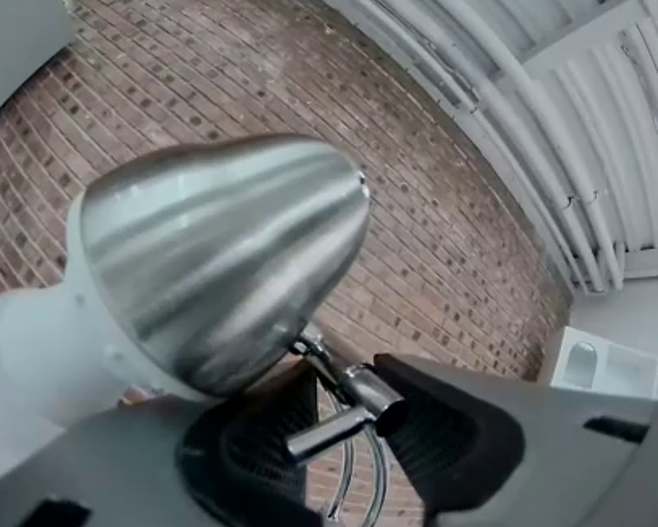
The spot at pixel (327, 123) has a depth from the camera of 85.7 cm.
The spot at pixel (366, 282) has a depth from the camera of 87.8 cm.
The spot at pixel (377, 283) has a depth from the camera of 89.4 cm.
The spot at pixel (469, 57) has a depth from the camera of 82.0 cm.
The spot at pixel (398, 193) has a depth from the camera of 95.8 cm.
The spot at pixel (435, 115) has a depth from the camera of 110.0 cm.
